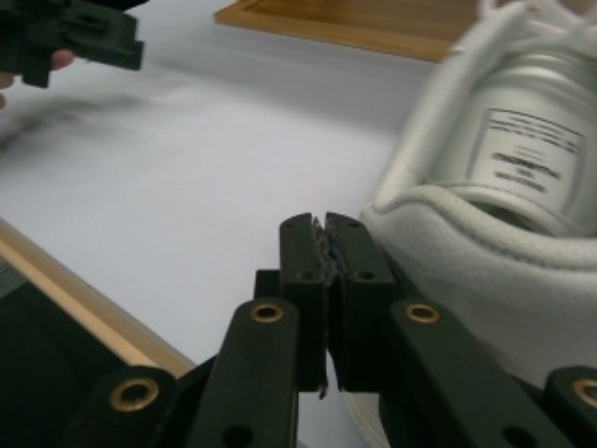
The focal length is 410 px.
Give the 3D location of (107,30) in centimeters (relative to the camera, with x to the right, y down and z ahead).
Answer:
(-12.3, -12.4, 25.5)

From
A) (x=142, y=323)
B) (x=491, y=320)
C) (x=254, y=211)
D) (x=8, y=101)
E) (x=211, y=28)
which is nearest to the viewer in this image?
(x=491, y=320)

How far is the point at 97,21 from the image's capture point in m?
0.25

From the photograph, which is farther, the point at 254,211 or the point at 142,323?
the point at 254,211

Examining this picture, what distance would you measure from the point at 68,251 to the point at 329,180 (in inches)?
6.26

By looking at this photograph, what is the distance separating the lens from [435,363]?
57 millimetres

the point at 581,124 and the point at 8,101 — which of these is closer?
the point at 581,124

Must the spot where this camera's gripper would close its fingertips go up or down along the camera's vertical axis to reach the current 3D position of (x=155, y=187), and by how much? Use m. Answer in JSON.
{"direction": "up", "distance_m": 0.030}

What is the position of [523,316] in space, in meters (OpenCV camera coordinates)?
(0.050, 0.021, 0.092)

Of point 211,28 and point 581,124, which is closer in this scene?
point 581,124

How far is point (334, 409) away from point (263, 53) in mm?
329

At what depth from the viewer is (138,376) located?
0.183 feet

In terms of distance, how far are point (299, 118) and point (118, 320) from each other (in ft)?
0.61

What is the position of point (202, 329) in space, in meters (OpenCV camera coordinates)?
(-0.045, 0.049, 0.187)

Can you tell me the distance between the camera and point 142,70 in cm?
38.3

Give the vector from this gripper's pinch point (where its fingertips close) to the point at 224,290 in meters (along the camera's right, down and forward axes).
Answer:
(-0.042, 0.027, 0.089)

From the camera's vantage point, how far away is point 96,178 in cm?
27.2

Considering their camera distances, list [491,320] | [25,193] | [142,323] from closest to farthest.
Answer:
[491,320] < [142,323] < [25,193]

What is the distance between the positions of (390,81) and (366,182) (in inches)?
4.86

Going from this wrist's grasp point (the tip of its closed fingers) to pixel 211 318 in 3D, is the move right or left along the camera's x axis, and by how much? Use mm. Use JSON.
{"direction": "left", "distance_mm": 46}

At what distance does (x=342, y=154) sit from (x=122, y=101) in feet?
0.68

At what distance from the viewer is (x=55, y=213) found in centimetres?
25.1

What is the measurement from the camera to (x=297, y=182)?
25.2 centimetres

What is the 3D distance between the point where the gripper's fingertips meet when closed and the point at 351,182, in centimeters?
14.1

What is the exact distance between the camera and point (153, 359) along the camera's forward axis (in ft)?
0.59

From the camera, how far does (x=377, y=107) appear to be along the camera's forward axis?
30.1 cm

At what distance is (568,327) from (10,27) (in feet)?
1.10
